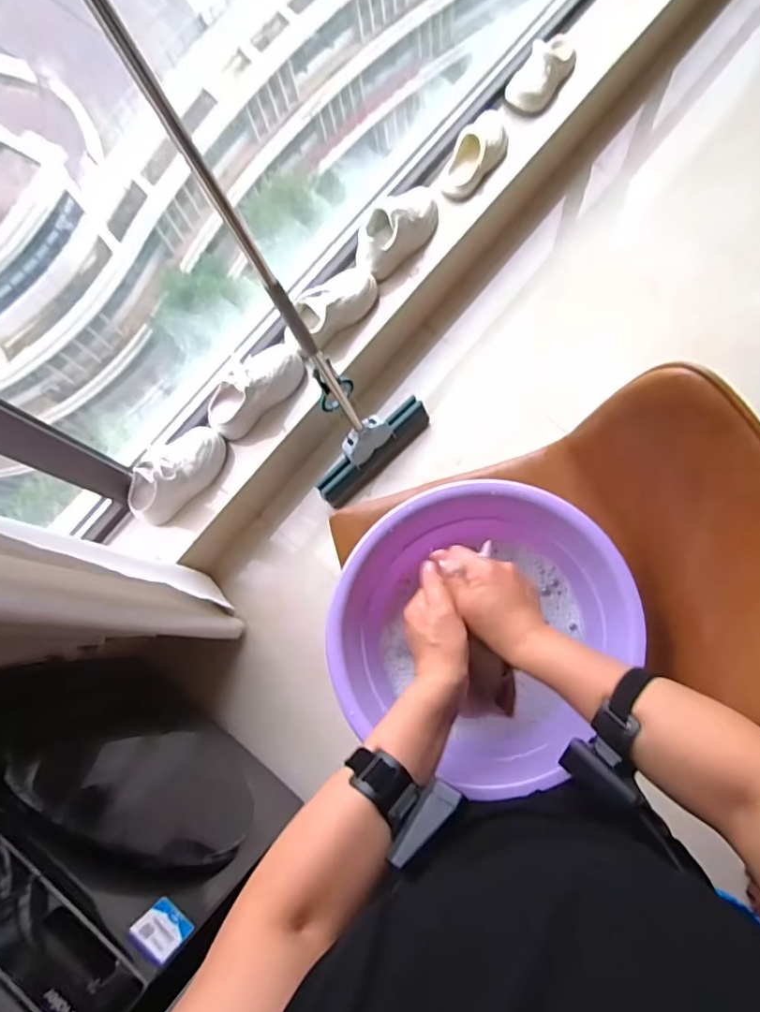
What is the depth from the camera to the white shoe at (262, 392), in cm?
128.4
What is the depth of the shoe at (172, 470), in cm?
126.5
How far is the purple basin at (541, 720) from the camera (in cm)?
59.3
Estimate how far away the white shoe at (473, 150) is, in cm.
140.2
